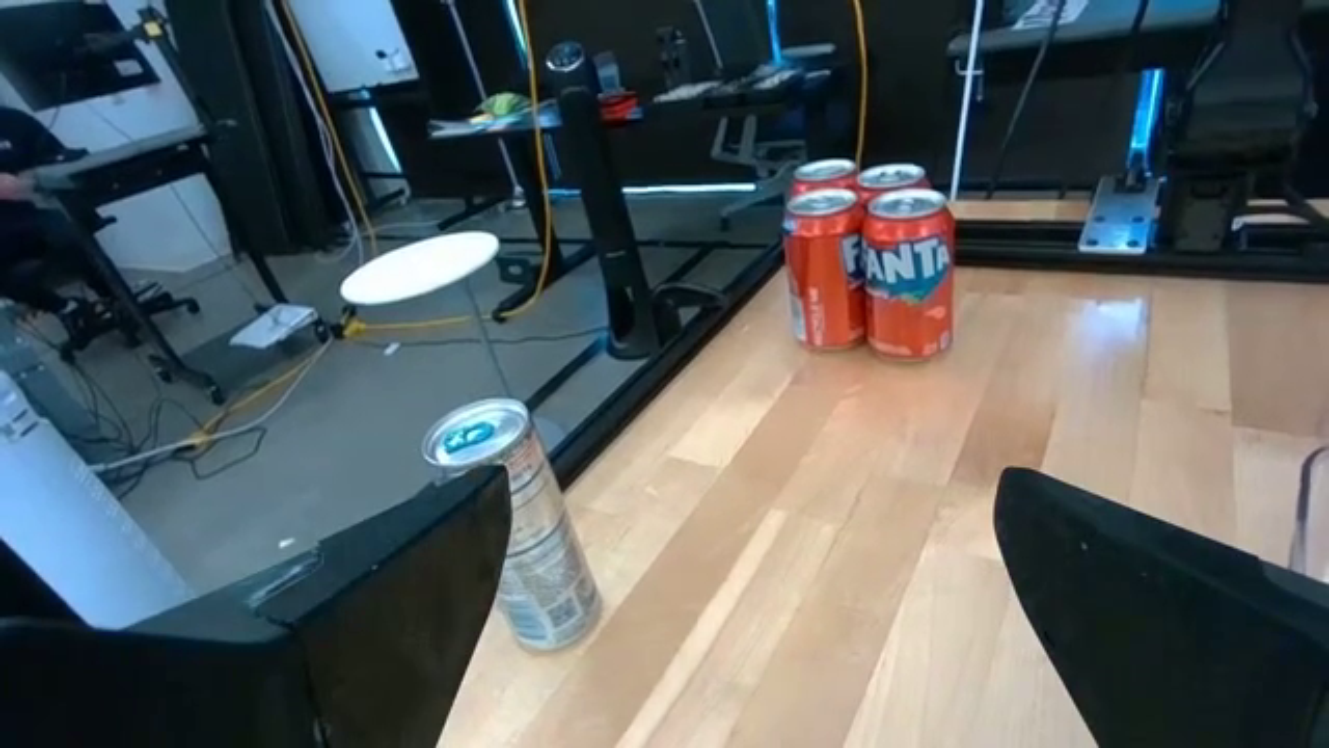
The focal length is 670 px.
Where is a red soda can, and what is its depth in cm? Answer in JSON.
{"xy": [823, 175], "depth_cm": 59.4}
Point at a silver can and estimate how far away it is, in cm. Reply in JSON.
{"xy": [482, 435], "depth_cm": 31.5}
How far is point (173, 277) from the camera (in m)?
4.526
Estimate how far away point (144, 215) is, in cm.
431.3
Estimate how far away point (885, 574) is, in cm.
36.5
